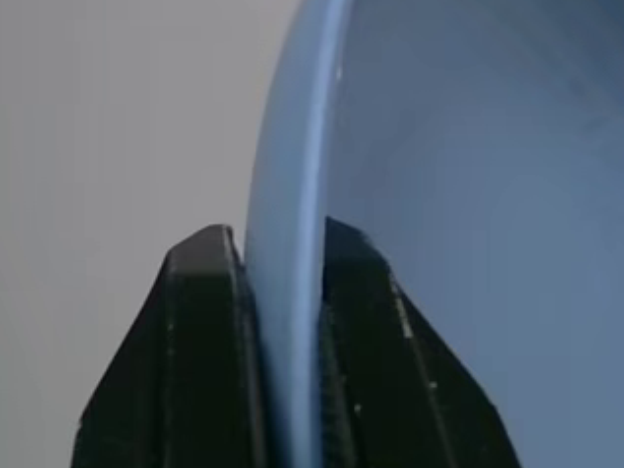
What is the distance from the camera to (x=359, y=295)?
0.244 ft

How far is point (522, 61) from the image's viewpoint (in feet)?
0.57

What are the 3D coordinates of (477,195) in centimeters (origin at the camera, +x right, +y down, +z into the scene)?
(3.1, -0.8, 15.5)

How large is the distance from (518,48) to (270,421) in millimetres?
127

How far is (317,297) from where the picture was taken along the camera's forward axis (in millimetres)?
74

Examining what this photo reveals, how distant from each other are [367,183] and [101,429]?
0.08 metres

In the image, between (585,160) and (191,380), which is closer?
(191,380)

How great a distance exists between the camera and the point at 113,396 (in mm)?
66

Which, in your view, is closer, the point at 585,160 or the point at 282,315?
the point at 282,315

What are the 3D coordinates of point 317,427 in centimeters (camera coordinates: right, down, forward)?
(0.0, 1.7, 6.9)

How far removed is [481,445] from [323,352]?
1.5cm

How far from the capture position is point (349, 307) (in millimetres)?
73

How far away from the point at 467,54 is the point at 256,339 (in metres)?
0.10

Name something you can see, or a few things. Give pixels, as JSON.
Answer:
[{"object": "blue plate", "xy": [506, 299]}]

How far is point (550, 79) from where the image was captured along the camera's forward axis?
184 millimetres

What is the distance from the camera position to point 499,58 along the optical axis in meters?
0.17

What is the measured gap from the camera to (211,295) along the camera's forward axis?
73mm
